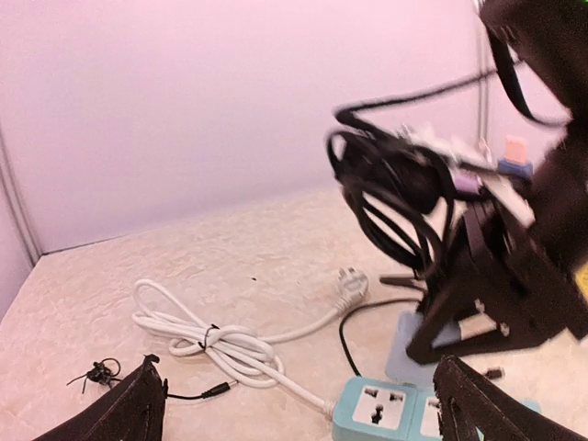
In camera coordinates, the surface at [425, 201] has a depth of 13.5 cm.
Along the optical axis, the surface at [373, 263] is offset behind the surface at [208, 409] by 18.7 cm.
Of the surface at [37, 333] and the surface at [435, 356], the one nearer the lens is the surface at [435, 356].
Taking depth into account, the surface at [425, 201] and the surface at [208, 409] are 24.1 cm apart.
